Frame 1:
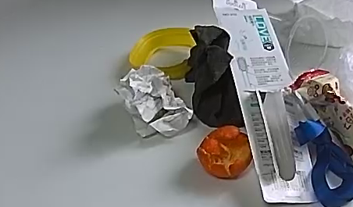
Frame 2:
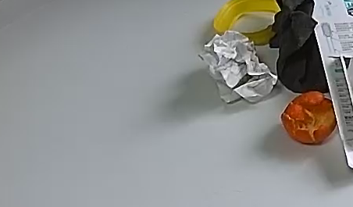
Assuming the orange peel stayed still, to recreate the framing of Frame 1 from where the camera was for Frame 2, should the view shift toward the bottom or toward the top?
toward the top

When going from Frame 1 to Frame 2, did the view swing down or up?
down

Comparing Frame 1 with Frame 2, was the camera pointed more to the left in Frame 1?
no

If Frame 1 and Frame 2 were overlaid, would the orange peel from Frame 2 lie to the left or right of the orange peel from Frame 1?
right

